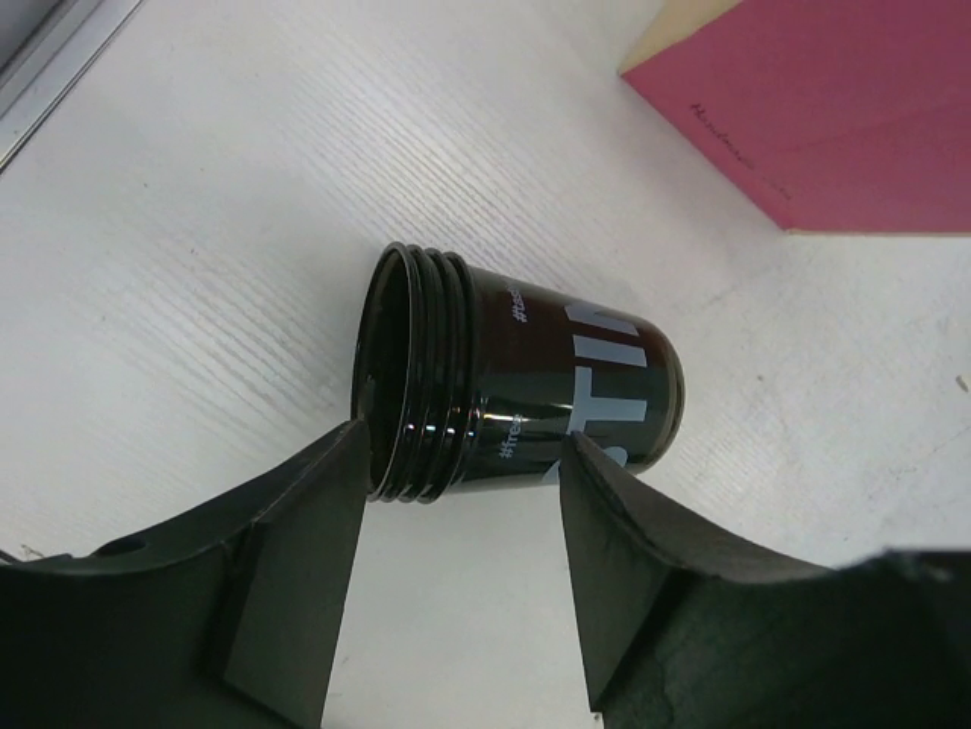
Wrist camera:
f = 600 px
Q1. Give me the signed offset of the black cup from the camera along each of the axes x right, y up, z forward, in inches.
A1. (0.6, -0.1, 7.1)

